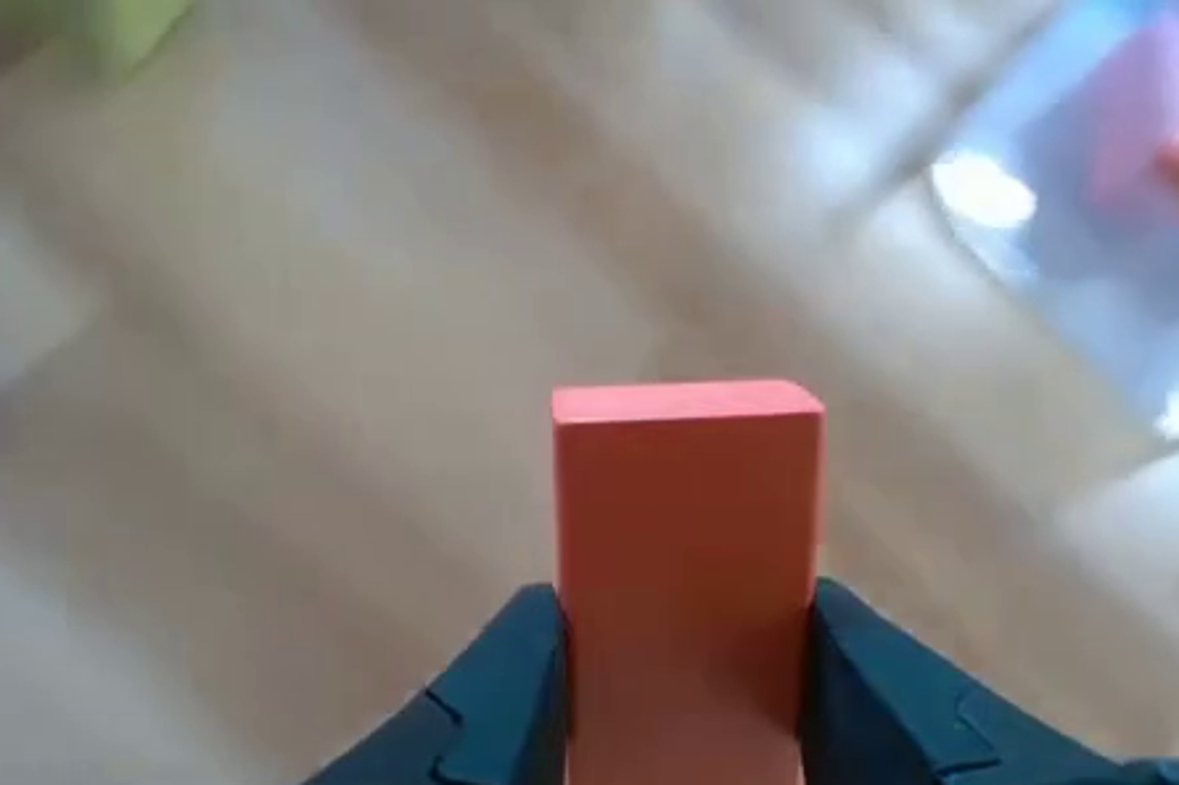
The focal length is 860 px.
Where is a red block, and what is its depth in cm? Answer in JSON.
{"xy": [688, 458], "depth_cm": 8.9}
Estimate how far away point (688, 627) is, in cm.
9.4
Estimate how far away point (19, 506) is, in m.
0.150
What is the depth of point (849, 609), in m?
0.095
